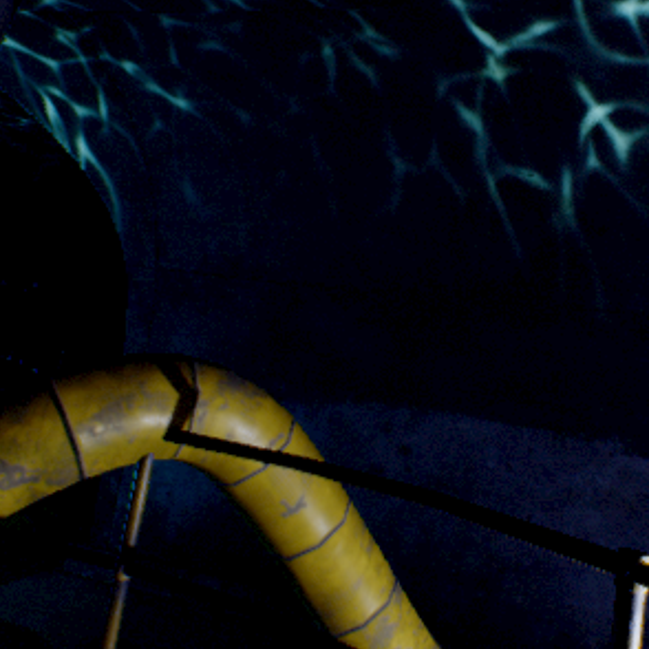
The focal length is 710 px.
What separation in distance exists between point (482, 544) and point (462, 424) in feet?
2.89

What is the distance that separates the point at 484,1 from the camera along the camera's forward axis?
3.97 m

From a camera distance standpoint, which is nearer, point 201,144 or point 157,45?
point 157,45

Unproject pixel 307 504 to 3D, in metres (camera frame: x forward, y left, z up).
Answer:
(3.19, 0.04, -0.77)

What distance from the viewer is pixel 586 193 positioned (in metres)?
4.58

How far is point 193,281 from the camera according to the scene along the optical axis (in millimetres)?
6743

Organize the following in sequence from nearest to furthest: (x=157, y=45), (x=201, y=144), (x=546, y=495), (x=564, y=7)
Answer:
(x=564, y=7), (x=546, y=495), (x=157, y=45), (x=201, y=144)

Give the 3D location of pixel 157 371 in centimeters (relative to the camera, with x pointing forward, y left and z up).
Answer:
(289, 60, -17)

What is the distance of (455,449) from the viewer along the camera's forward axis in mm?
5445

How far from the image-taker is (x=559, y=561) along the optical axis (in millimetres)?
4831

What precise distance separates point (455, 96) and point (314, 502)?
2.95 metres

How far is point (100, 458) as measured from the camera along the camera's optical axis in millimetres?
2784

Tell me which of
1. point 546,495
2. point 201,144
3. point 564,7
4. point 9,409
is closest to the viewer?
point 9,409

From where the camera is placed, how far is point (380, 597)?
11.1 feet

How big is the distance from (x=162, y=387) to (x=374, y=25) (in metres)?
2.92

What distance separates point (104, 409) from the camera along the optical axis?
2746 millimetres

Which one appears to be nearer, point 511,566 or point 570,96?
point 570,96

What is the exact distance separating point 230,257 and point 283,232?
23.1 inches

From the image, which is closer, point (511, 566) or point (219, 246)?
point (511, 566)

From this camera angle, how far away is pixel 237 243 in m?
6.48

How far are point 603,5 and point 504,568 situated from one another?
384 centimetres

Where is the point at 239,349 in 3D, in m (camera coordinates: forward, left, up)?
(6.54, 0.69, -0.21)

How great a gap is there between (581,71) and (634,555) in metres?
3.46
